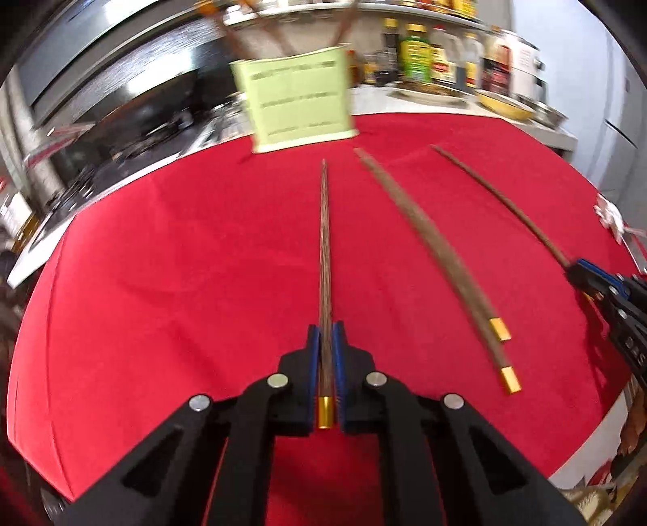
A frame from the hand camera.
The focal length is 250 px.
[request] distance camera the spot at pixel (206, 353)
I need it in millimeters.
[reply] 133 mm
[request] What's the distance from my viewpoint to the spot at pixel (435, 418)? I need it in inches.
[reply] 2.4 in
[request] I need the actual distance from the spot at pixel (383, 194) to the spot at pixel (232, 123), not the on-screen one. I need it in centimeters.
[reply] 44.7 cm
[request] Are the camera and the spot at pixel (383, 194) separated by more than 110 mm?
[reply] yes
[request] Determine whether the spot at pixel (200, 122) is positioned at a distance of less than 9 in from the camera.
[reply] no
